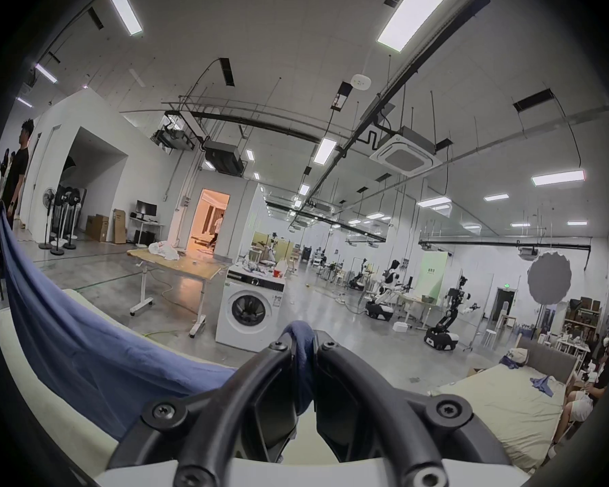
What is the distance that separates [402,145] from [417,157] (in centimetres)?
39.7

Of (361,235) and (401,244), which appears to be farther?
(361,235)

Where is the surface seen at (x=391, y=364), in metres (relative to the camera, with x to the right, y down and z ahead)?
(1.200, 1.668, 2.145)

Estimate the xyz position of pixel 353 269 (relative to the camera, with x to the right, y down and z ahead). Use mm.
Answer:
(2240, 1169, 8542)

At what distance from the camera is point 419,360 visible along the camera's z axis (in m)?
2.296

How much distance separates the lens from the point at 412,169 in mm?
3223

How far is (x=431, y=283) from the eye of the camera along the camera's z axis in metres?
4.374

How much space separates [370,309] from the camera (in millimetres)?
4416

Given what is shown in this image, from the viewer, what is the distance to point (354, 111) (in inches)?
179.50

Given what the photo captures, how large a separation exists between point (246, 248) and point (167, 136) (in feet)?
16.558

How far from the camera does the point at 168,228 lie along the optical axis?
214.28 inches

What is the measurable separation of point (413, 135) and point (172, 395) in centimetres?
396.3

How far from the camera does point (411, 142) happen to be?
2549mm

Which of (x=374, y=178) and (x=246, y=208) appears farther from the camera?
(x=374, y=178)

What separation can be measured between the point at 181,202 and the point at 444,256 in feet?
27.051

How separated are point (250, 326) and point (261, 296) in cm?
38.1

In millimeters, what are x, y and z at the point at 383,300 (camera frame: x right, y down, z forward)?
(2061, 1497, 4636)

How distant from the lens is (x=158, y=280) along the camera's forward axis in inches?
109.71

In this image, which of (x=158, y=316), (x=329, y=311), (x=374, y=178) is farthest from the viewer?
(x=374, y=178)

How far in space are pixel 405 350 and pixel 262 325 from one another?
2.506 metres

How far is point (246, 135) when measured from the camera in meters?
7.236

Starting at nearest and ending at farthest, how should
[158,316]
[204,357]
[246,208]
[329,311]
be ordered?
[204,357], [158,316], [329,311], [246,208]

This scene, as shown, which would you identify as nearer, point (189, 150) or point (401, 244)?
point (189, 150)
